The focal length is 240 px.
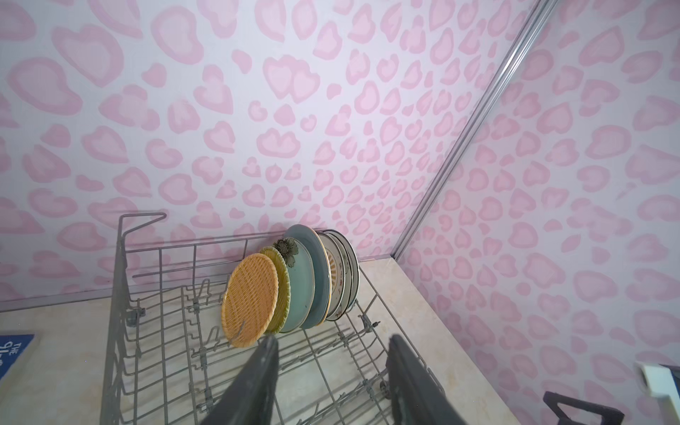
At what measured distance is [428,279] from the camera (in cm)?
93.6

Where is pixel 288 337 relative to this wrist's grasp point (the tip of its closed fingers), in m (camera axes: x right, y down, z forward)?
(-0.102, 0.230, 0.480)

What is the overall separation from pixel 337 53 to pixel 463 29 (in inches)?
13.75

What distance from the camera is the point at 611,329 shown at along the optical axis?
21.25 inches

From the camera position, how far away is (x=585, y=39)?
577 millimetres

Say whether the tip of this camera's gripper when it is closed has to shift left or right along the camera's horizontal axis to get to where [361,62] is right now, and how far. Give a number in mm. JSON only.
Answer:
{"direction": "right", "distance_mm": 70}

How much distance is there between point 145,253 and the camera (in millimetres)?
557

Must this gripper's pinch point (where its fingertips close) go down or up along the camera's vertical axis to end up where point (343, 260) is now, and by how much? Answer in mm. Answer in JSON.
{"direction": "down", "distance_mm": 52}

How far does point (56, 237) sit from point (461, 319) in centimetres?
109.7

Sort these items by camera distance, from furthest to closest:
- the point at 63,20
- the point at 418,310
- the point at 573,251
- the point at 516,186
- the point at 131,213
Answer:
the point at 418,310 > the point at 516,186 > the point at 573,251 > the point at 131,213 > the point at 63,20

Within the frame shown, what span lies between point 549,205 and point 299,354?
739 millimetres

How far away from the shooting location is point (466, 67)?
2.166 ft

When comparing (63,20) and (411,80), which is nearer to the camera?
(63,20)

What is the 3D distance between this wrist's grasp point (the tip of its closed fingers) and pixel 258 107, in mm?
500

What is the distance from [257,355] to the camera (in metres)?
0.080

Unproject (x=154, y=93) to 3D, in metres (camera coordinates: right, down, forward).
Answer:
(-0.305, -0.193, 0.411)

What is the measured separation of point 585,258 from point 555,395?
1.292 feet

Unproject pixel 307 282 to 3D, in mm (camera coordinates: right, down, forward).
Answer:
(-50, 137, 498)

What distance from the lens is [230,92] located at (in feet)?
1.509

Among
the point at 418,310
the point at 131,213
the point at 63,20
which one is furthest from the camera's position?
the point at 418,310

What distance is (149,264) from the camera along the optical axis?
0.579m

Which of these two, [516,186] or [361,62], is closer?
[361,62]

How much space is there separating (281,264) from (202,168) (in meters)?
0.257

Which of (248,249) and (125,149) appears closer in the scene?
(125,149)

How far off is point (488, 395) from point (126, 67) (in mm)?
1046

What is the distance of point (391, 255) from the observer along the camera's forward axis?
1.041m

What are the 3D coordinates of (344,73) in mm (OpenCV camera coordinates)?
(30, -292, 535)
